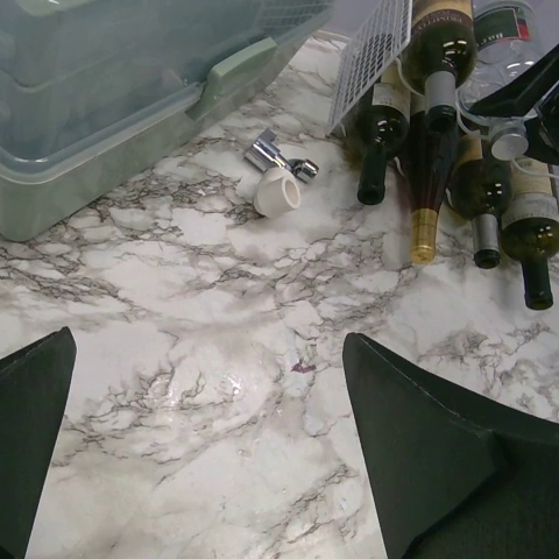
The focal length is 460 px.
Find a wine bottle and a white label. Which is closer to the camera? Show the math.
Wine bottle: pixel (438, 57), depth ≈ 46.5 cm
White label: pixel (531, 204), depth ≈ 61.2 cm
Compare the depths: 46.5 < 61.2
Closer: wine bottle
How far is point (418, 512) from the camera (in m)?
0.09
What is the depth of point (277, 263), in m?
0.47
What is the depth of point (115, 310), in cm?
37.1
